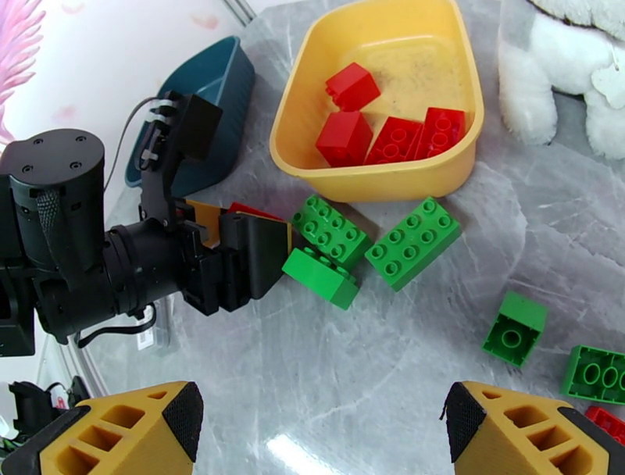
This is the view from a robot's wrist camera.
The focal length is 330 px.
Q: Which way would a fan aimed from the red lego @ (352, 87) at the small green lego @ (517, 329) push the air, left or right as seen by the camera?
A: Right.
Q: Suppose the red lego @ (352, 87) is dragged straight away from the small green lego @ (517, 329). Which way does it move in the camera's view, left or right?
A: Left.
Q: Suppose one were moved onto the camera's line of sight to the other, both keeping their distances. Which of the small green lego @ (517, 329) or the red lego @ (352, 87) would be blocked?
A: The red lego.
